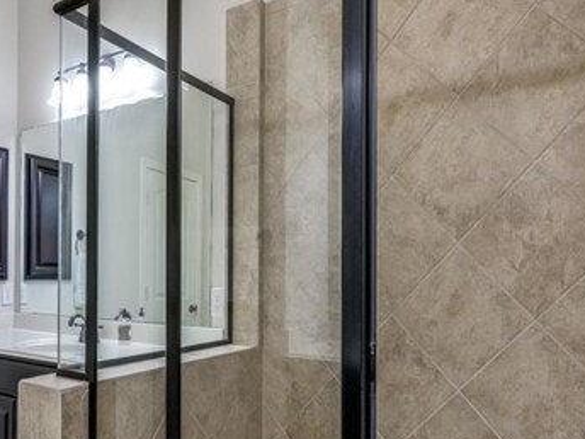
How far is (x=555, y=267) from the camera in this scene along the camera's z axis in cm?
157

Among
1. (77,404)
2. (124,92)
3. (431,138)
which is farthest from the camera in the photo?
(431,138)

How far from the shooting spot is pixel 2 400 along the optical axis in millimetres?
1915

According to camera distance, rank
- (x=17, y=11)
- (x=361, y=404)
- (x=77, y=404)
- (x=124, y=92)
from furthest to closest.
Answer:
(x=17, y=11) → (x=124, y=92) → (x=77, y=404) → (x=361, y=404)

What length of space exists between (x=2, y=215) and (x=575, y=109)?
267 centimetres

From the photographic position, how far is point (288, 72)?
1.41m

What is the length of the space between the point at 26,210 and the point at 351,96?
91.2 inches

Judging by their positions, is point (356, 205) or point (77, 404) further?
point (77, 404)

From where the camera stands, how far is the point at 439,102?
5.76 feet

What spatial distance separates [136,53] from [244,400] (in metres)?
1.02

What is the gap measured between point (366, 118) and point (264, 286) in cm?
52

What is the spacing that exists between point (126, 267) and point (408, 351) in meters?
0.97

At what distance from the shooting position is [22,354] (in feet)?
6.21

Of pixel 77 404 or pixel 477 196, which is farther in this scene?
pixel 477 196

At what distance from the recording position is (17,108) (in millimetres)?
2876

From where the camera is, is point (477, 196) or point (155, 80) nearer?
point (155, 80)

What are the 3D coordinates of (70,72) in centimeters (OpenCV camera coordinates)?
(-68, -45, 152)

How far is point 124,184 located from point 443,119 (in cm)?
103

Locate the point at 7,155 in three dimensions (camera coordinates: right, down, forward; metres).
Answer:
(-1.65, -0.37, 2.78)

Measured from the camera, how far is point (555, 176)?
5.22ft

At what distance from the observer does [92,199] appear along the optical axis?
4.64 feet

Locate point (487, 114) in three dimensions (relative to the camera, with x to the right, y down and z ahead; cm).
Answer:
(58, -31, 169)

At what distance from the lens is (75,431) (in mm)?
1219
